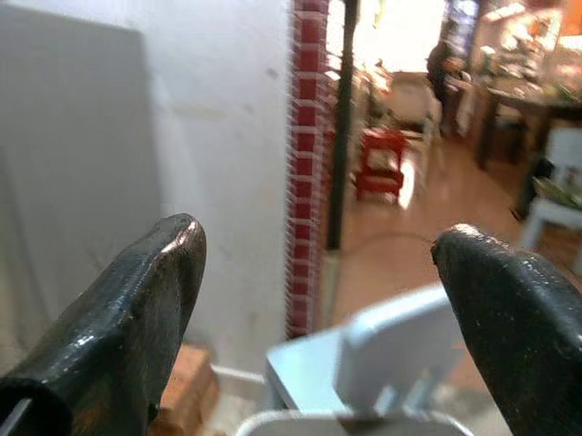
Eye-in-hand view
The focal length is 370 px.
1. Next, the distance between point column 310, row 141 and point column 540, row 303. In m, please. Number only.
0.718
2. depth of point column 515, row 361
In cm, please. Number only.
7.0
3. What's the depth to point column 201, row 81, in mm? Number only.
790
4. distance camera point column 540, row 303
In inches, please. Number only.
2.5
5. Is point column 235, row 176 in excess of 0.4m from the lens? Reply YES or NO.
YES.
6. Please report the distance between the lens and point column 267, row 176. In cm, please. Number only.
83.0
